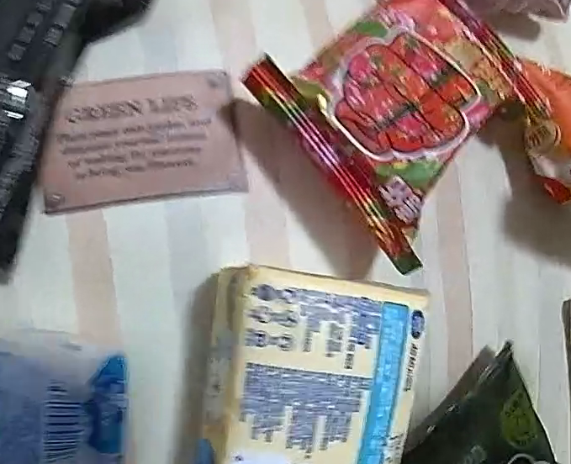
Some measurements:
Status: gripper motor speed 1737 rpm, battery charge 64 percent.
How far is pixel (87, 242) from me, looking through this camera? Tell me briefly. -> 7.2 inches.
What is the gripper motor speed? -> The gripper motor speed is 1737 rpm.
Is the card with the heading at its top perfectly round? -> No, the card with the heading is rectangular, not round.
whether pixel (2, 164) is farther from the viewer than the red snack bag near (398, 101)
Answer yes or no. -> no
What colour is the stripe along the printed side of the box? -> The stripe on the box is light blue.
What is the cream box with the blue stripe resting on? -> The cream box is resting on a striped surface.
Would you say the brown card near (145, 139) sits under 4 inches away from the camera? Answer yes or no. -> no
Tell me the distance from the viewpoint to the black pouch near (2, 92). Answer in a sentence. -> The depth is 6.7 inches.
